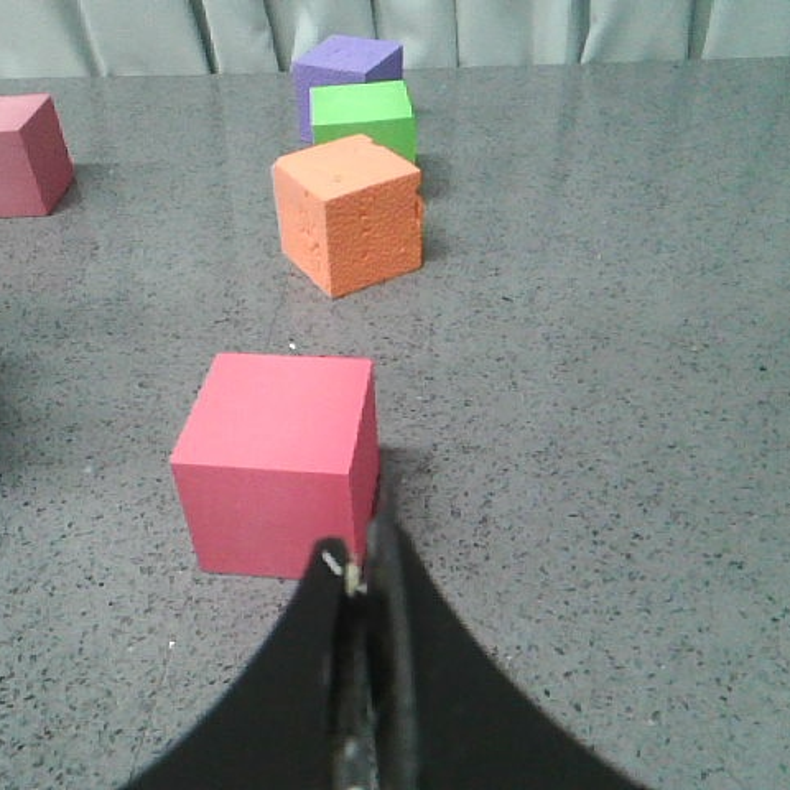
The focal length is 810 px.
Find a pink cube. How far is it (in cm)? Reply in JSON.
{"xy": [275, 460], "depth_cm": 27.0}
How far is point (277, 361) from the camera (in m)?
0.310
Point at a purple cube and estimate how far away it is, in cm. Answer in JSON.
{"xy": [344, 58], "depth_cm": 57.4}
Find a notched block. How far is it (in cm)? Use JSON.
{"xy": [344, 193], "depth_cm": 41.3}
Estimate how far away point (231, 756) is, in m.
0.066
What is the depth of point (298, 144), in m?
0.611
